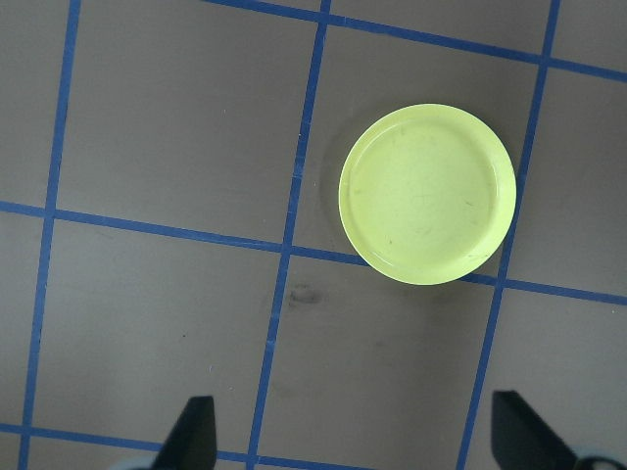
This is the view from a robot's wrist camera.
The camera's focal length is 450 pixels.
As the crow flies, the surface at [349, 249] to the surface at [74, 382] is 13 inches.
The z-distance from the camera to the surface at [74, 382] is 19 inches.
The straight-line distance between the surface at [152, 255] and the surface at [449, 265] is 12 inches.
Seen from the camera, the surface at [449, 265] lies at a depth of 19 inches.
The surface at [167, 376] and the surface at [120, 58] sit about 13 inches from each other.
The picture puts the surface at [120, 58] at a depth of 18 inches.
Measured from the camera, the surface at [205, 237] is 19 inches away.
